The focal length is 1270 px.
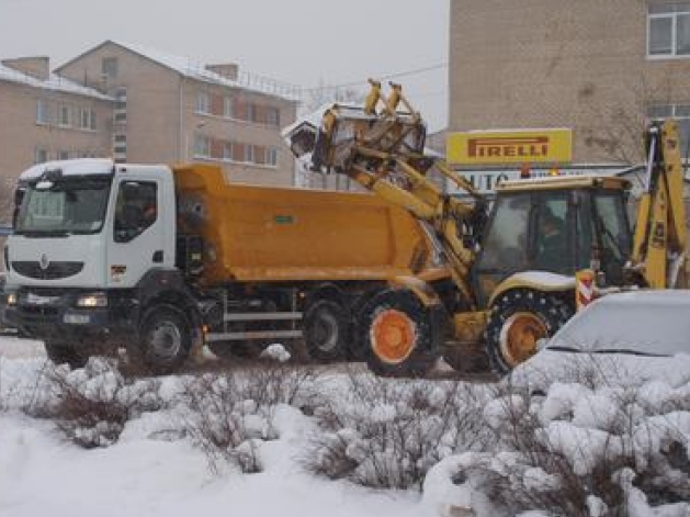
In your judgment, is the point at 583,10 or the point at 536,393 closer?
the point at 536,393

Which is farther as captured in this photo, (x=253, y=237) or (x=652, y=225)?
(x=253, y=237)

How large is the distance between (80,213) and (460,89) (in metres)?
25.9

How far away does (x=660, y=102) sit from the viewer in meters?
38.7

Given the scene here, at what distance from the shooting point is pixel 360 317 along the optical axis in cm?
1711

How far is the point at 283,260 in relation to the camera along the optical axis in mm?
20087

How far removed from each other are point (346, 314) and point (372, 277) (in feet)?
3.00

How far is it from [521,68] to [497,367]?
26955 mm

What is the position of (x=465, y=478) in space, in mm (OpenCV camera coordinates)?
(723, 1317, 7652)

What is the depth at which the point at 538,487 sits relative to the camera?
7.33m

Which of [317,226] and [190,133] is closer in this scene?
[317,226]

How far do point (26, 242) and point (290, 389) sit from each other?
30.7ft

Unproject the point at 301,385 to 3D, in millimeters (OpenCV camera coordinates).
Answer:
(-349, 1011, 10089)

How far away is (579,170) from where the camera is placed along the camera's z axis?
39277mm

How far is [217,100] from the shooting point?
76147 millimetres

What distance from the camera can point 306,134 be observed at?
18285 millimetres

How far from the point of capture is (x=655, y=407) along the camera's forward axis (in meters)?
7.67

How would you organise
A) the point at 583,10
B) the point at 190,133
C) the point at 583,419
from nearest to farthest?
1. the point at 583,419
2. the point at 583,10
3. the point at 190,133

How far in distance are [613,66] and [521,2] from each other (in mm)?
3719

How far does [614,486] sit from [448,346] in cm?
943

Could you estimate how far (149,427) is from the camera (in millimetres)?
9779

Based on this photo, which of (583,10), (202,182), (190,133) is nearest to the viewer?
(202,182)

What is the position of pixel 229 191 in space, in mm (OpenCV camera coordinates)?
(-1740, -1011, 19159)
